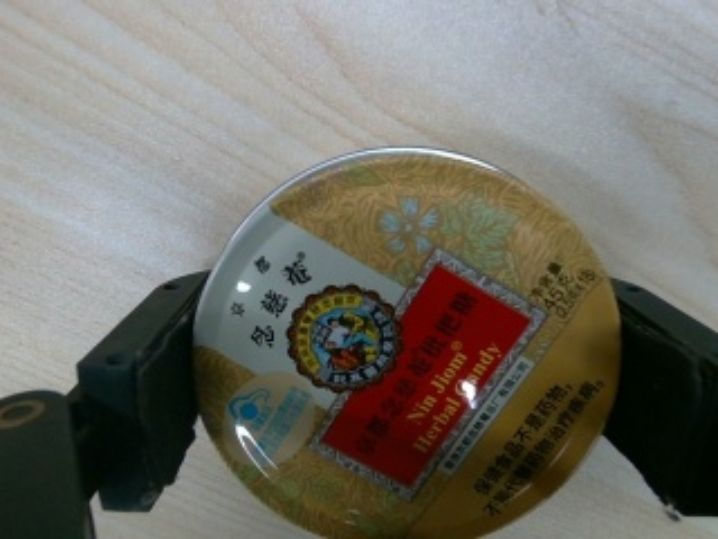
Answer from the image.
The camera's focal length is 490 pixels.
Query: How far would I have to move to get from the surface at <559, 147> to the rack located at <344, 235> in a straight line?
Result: Not in this picture.
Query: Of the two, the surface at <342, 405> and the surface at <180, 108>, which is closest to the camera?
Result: The surface at <342, 405>.
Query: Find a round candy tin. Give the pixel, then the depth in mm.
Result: <404, 344>, 68 mm
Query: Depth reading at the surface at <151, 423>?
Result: 64 mm.
